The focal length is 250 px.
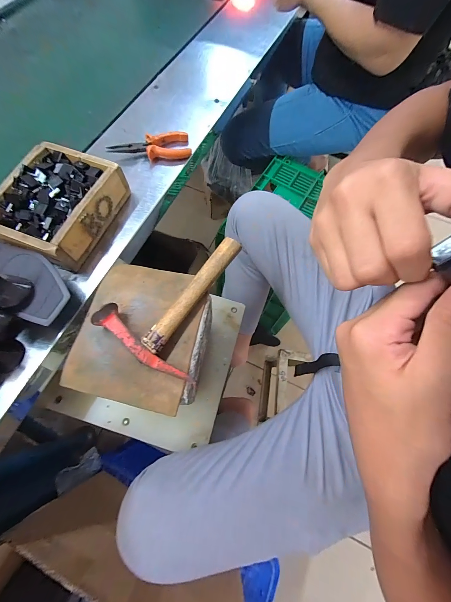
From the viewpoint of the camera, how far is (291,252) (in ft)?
1.55

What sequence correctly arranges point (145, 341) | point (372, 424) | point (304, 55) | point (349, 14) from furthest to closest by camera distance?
point (304, 55), point (349, 14), point (145, 341), point (372, 424)

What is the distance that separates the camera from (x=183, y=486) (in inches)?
12.67

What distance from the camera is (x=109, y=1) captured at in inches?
29.81

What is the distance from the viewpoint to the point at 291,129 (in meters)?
0.70

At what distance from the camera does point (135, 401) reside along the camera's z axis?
11.57 inches

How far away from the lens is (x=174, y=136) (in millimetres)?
485

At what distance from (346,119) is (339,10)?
0.21 metres

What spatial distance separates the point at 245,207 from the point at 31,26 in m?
0.86

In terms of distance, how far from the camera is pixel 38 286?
0.32 meters

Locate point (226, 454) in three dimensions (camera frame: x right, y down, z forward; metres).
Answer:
(0.000, 0.223, 0.366)

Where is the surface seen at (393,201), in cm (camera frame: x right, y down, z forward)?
(9.0, -5.3, 13.5)

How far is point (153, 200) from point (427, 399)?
0.46 metres

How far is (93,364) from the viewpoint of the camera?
30.3 centimetres

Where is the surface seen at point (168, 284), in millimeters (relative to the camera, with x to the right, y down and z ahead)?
(-81, -24, 349)

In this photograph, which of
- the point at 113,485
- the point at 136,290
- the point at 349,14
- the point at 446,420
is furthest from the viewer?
the point at 113,485

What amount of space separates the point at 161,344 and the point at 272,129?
2.351 feet

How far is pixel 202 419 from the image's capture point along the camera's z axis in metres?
0.42

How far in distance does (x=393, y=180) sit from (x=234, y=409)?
1.996ft

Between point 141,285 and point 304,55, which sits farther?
point 304,55

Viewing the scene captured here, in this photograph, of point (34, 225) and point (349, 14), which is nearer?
point (34, 225)

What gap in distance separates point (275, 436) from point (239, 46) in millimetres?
922

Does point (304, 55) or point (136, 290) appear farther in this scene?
point (304, 55)
